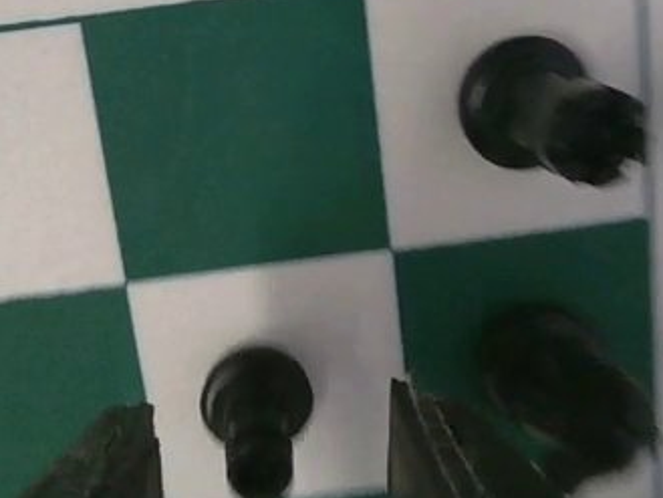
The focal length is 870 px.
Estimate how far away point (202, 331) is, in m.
0.12
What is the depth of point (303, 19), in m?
0.11
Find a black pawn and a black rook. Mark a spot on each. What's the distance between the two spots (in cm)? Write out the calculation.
Black pawn: at (256, 398), depth ≈ 11.8 cm
Black rook: at (547, 111), depth ≈ 9.4 cm
Gap across the image ≈ 5.0 cm
Depth gap = 11.8 − 9.4 = 2.4 cm
Total distance = √(gap across the image² + depth gap²) = √(5.0² + 2.4²) = 5.5 cm
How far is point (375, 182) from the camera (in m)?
0.12
